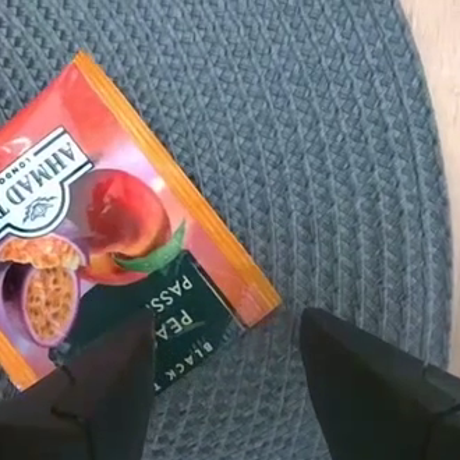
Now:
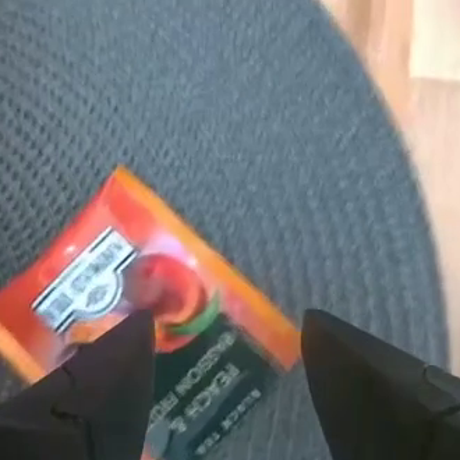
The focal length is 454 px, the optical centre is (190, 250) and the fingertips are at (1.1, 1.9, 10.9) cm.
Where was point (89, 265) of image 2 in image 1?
[31, 172]
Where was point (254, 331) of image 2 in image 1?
[219, 276]
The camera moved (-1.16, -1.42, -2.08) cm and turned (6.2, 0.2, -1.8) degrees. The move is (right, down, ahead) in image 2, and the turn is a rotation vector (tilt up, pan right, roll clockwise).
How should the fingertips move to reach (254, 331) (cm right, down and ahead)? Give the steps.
Match in image 1: (219, 276)
Lens distortion: small
With the camera's turn undone = (219, 276) rotated by (-6.2, -0.2, 1.8) degrees = (216, 327)
Parallax in x = 216 - 254 = -38 px
Pixels from centre = 216 - 190 = 26 px
Depth = (focal length × move right - pixels from centre × move ahead) / parallax = (454 × (-1.16) - 26 × (-2.08)) / (-38) = (-526.64 - (-54.08)) / (-38) = -472.56 / (-38) = 12.4 cm
Right of the camera = (x - centre x) × depth / focal length = (254 - 190) × 12.4 / 454 = 1.7 cm
Down from the camera = (y - centre y) × depth / focal length = (331 - 250) × 12.4 / 454 = 2.2 cm
Offset = (right, down, depth) - fingertips = (1.7, 2.2, 12.4) - (1.1, 1.9, 10.9) = (0.6, 0.3, 1.5) cm
If I closed now, would that point be between the fingertips? maybe
